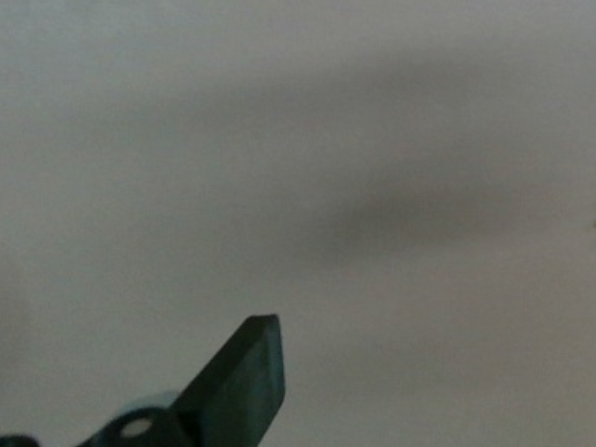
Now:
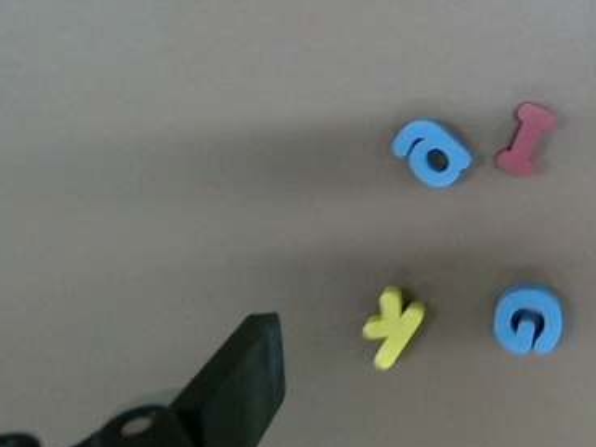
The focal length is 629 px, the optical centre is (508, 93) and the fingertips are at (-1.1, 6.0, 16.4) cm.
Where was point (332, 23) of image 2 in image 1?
[562, 8]
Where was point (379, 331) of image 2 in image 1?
out of view
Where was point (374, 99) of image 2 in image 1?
out of view
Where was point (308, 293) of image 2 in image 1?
[556, 203]
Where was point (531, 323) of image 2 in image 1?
out of view
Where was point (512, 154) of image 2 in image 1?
out of view
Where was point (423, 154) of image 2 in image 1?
out of view
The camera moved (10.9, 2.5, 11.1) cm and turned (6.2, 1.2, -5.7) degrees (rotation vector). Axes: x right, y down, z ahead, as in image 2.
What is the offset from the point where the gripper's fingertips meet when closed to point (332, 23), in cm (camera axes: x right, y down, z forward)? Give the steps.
Match in image 1: (562, 8)
Lens distortion: small
Corrected for the turn = (562, 8) rotated by (-6.2, -1.2, 5.7) degrees = (553, 82)
Shift in x = 553 - 332 = 221 px
Pixels from centre = 553 - 508 = 45 px
Depth = (focal length * move right - pixels from centre * move ahead) / shift = (629 * 10.9 - 45 * 11.1) / 221 = (6856.1 - 499.5) / 221 = 6356.6 / 221 = 28.8 cm
Right of the camera = (x - centre x) * depth / focal length = (332 - 508) * 28.8 / 629 = -8.1 cm
Down from the camera = (y - centre y) * depth / focal length = (23 - 93) * 28.8 / 629 = -3.2 cm
Offset = (right, down, depth) - fingertips = (-8.1, -3.2, 28.8) - (-1.1, 6.0, 16.4) = (-7.0, -9.2, 12.4) cm
Would closing now pinch that exact spot? no
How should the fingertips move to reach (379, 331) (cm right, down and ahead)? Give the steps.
Match in image 1: out of view, so can't triangulate
Depth ≈ 29.2 cm
Right of the camera = (x - centre x) * depth / focal length = (379 - 508) * 29.2 / 629 = -6.0 cm
Down from the camera = (y - centre y) * depth / focal length = (331 - 93) * 29.2 / 629 = 11.0 cm
Offset = (right, down, depth) - fingertips = (-6.0, 11.0, 29.2) - (-1.1, 6.0, 16.4) = (-4.9, 5.0, 12.8) cm
Would closing now pinch that exact spot? no
